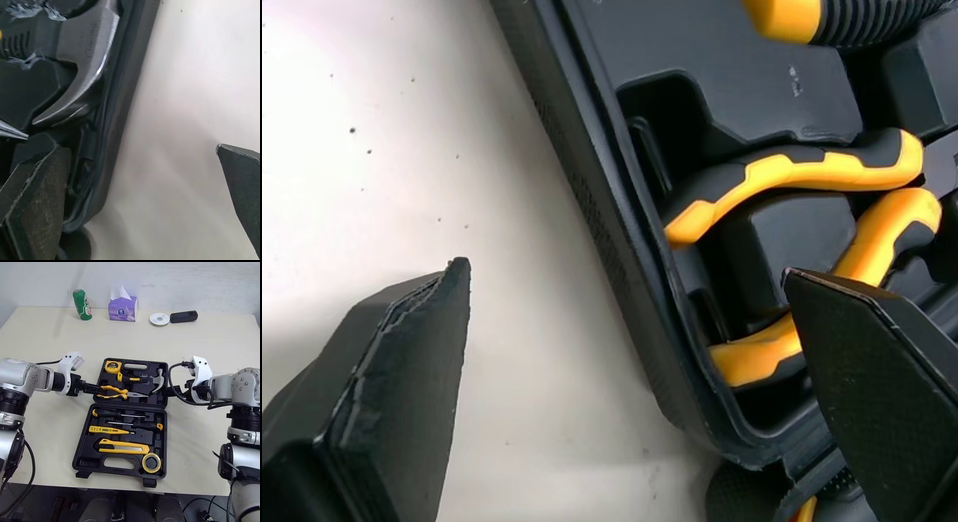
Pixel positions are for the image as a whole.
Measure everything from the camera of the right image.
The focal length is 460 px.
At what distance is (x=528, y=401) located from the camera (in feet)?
0.368

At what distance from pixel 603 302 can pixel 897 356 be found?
0.070 m

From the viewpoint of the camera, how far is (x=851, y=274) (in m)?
0.120

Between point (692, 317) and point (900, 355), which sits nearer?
point (900, 355)

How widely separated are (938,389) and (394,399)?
0.238ft

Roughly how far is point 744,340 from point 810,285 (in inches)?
1.21

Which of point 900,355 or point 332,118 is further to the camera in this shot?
point 332,118

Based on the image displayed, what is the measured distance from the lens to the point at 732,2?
114 mm

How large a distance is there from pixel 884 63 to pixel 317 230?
167 mm

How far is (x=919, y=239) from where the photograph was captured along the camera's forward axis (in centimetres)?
13.5

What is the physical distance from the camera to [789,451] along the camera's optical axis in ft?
0.358

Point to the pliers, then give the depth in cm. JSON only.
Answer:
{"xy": [791, 177], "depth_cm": 11.5}

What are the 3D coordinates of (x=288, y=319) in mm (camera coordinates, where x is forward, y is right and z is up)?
(90, -65, -12)

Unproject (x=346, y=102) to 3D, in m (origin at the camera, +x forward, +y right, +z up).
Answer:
(0.098, -0.057, 0.034)

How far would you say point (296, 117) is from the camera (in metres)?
0.094

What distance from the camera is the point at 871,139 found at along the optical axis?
0.132 m

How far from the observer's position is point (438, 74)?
106mm
